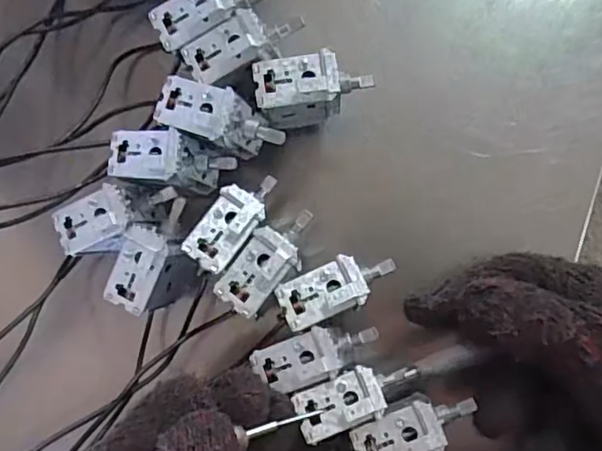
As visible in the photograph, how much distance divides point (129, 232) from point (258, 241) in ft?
0.193

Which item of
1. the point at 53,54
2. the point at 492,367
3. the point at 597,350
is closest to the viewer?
the point at 597,350

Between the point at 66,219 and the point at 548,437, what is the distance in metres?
0.237

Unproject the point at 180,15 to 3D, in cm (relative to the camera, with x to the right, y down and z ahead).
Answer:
(-5.6, -9.8, 27.1)

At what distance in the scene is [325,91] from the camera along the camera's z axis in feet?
0.853

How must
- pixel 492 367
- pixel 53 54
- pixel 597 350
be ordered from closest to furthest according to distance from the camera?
pixel 597 350, pixel 492 367, pixel 53 54

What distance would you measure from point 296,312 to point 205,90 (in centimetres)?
10.6

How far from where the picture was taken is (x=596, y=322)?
0.232 m

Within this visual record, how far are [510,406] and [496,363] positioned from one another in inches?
0.82

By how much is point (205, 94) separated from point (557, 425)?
207 millimetres

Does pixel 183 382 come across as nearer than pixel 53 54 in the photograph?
Yes

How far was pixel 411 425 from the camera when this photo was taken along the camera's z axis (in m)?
0.252

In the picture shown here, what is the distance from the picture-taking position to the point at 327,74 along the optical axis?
26.1 centimetres

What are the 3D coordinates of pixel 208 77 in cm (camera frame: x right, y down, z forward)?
(-4.3, -6.8, 26.9)

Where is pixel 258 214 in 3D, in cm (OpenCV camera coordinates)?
(-1.9, -0.5, 26.3)

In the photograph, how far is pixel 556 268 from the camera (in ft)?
0.846

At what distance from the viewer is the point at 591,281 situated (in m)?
0.250

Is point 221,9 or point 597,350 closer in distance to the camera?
point 597,350

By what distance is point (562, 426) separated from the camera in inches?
9.64

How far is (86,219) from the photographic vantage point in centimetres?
26.9

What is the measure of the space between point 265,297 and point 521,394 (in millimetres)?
118

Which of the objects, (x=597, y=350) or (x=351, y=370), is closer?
(x=597, y=350)

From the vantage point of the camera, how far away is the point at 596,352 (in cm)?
22.8
